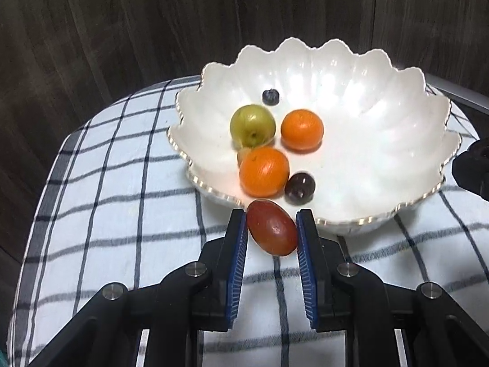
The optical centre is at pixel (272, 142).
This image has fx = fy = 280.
Report x, y, z in inches for the blueberry, relative to the camera, with axes x right, y up, z forward.

(0.0, 2.5, 13.9)

